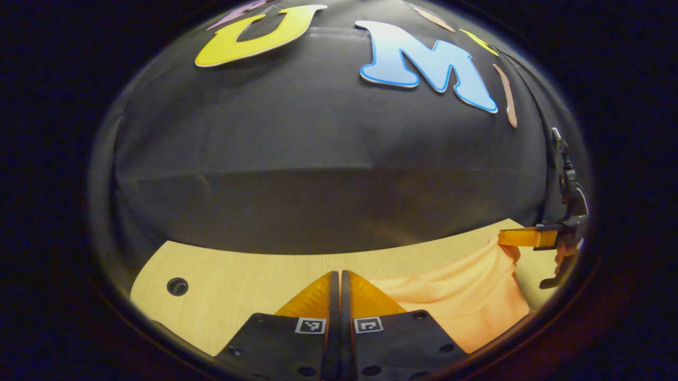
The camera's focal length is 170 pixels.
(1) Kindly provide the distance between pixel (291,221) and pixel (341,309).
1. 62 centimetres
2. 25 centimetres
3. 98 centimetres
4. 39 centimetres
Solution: 2
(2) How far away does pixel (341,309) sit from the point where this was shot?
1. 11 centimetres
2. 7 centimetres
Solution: 2
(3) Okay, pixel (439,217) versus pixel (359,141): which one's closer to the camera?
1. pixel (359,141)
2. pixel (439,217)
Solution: 1
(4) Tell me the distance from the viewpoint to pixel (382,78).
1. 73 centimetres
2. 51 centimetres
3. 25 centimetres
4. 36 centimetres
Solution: 3
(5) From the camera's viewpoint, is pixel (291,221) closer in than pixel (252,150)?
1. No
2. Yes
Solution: 1
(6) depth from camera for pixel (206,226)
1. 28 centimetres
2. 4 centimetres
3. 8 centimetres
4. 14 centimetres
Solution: 1
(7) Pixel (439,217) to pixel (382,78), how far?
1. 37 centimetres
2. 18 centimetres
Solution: 1
